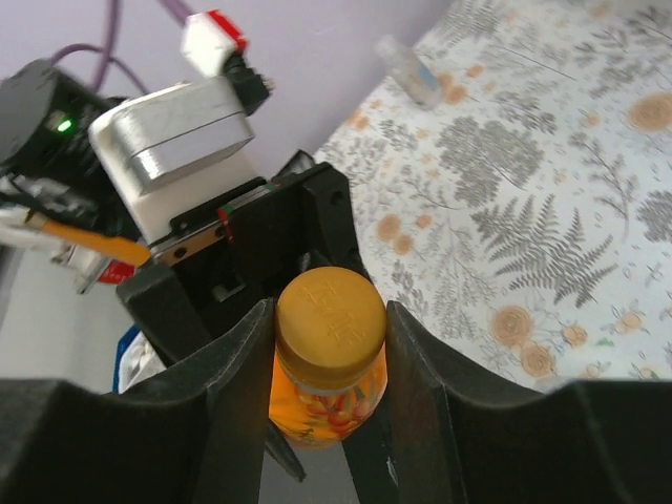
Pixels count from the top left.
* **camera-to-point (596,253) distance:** 369 mm
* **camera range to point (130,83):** 602 mm
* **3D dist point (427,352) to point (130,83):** 662 mm
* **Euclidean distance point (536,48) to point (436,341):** 525 mm
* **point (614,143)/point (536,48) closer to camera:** point (614,143)
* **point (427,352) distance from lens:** 95 mm
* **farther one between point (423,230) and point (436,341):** point (423,230)
